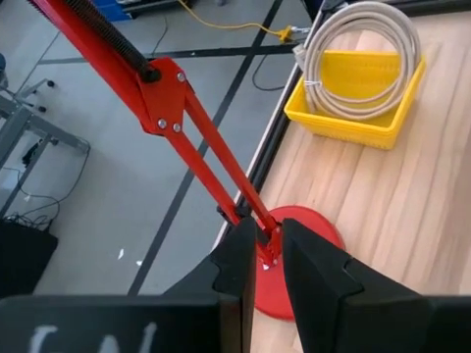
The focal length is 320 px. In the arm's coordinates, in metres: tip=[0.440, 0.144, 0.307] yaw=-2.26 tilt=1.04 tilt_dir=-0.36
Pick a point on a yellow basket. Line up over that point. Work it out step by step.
Yellow basket: at (359, 73)
Spot straight below the gripper: (392, 343)
Offset right in the image: about 0.050 m (measured in the arm's xy plane; from this camera angle, the point appears left of the landing spot)
Offset up in the image: about 0.333 m
Image right, in the arm's axes = (cos(yaw), sin(yaw)) = (cos(-2.26), sin(-2.26)) = (-0.636, -0.772)
Image up, in the arm's axes = (-sin(yaw), cos(yaw)) = (0.772, -0.636)
Move = offset right * image right + offset up * image up = 0.050 * (-0.636, -0.772) + 0.333 * (0.772, -0.636) = (0.225, -0.250) m
Goal = tip + move = (0.440, 0.144) + (0.225, -0.250) = (0.665, -0.106) m
Length of the move = sqrt(0.225^2 + (-0.250)^2) = 0.336 m
Lined up already (within 0.02 m)? 0.336 >= 0.02, so no
